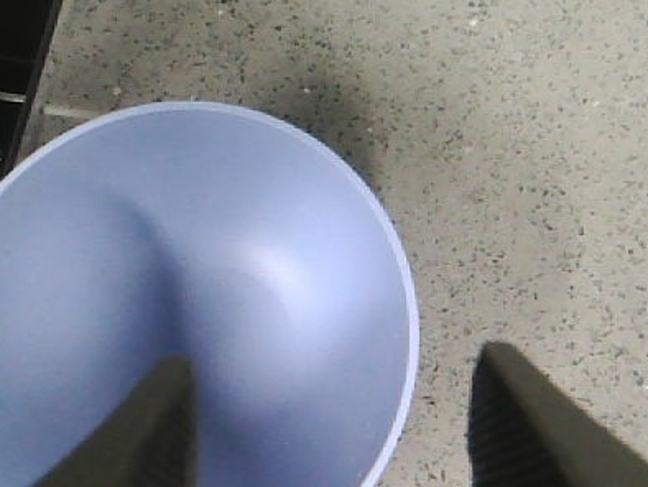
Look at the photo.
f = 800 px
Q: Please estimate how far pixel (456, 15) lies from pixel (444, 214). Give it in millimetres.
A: 90 mm
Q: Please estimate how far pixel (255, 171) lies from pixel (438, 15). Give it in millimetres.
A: 118 mm
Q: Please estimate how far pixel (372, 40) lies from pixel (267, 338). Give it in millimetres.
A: 136 mm
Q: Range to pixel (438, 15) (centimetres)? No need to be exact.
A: 35 cm
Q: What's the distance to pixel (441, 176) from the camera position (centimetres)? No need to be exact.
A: 33 cm
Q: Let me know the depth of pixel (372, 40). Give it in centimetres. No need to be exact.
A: 34 cm
